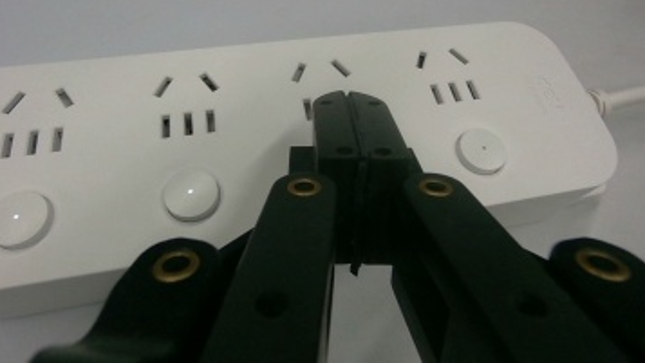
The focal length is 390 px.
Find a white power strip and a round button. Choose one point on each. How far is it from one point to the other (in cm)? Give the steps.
White power strip: at (206, 138), depth ≈ 11.4 cm
Round button: at (192, 194), depth ≈ 10.4 cm
Gap across the image ≈ 1.5 cm
Depth gap = 11.4 - 10.4 = 1.0 cm
Straight-line distance = √(gap across the image² + depth gap²) = √(1.5² + 1.0²) = 1.8 cm
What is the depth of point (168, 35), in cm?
17.0
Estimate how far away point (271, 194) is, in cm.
7.4
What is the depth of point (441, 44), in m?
0.138
